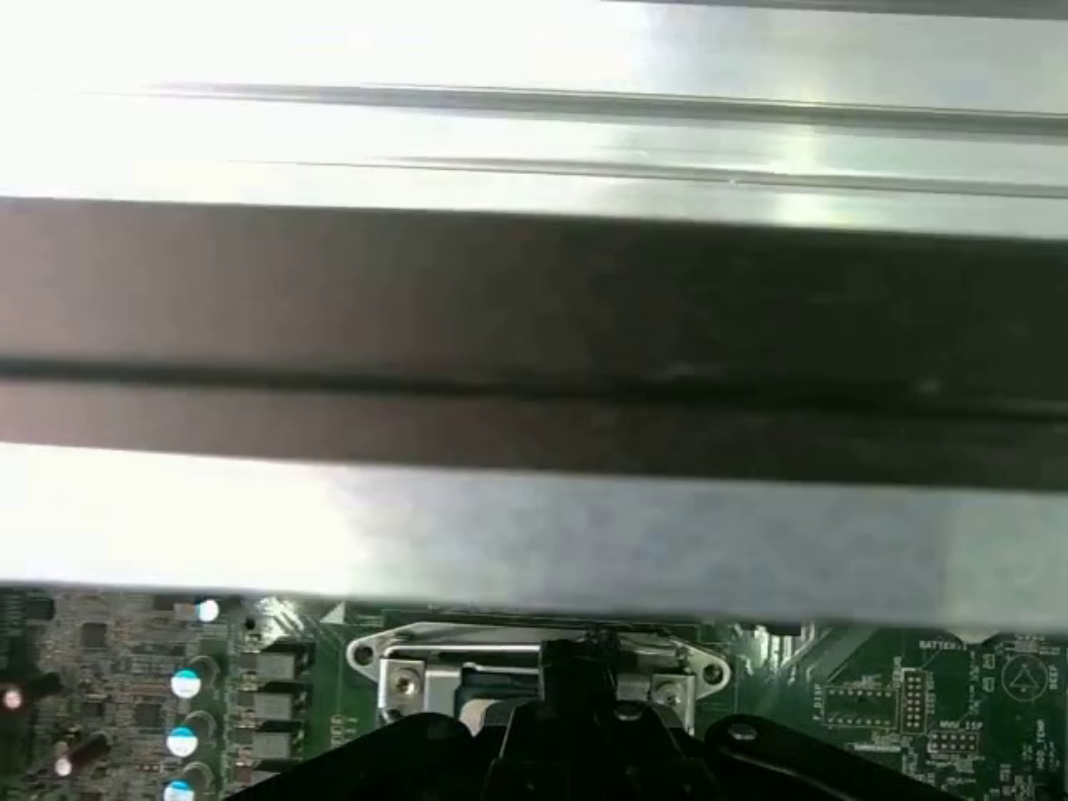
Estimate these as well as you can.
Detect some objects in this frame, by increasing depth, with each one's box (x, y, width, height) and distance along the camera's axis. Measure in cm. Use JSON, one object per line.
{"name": "cylindrical capacitor", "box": [53, 731, 59, 47], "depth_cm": 17.2}
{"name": "cylindrical capacitor", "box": [170, 656, 49, 43], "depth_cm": 17.4}
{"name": "cylindrical capacitor", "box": [167, 711, 48, 47], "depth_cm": 17.4}
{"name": "green circuit board", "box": [0, 591, 1068, 210], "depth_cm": 17.5}
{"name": "cylindrical capacitor", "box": [195, 596, 50, 26], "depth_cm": 17.7}

